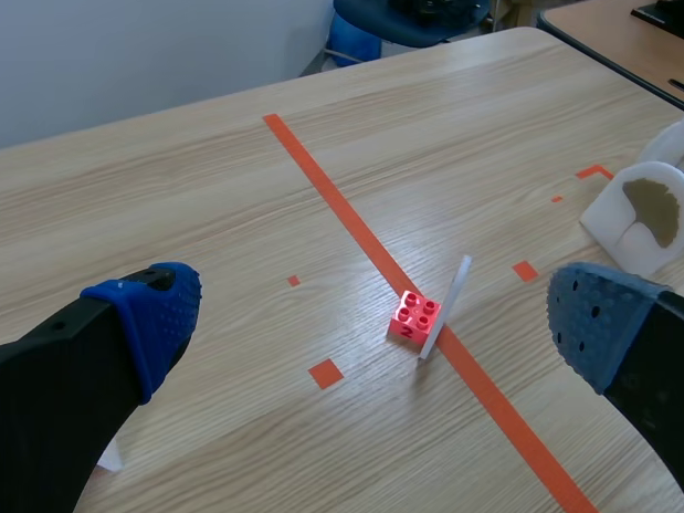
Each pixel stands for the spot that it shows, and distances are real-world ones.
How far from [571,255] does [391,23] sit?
1.262 metres

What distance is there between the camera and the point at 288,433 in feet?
0.990

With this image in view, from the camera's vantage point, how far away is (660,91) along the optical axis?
0.653 metres

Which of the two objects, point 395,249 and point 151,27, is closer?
point 395,249

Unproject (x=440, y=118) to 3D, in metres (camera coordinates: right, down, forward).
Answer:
(0.126, -0.176, 0.559)

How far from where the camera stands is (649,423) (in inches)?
3.17

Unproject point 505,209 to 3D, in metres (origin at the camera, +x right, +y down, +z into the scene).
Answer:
(0.174, -0.050, 0.463)

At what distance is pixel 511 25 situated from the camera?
212.1cm

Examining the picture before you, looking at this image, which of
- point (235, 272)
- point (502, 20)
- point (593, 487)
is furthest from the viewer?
point (502, 20)

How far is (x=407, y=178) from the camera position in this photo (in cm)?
48.1

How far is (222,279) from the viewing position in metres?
0.378

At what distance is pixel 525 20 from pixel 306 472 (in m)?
2.365

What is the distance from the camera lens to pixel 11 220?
0.400 m

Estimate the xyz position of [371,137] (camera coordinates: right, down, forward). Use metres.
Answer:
(0.036, -0.142, 0.522)

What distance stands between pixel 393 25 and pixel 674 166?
48.39 inches

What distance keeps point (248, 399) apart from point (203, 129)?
0.329 metres

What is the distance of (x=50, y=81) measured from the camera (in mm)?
792

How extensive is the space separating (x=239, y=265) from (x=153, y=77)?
2.764ft

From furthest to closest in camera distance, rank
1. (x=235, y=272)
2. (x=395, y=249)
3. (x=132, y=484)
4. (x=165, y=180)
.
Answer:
(x=165, y=180) > (x=395, y=249) > (x=235, y=272) > (x=132, y=484)

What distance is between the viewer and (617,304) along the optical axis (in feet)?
0.282

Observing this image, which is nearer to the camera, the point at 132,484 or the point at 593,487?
the point at 132,484

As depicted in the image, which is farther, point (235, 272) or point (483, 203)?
point (483, 203)

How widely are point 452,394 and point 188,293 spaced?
273mm
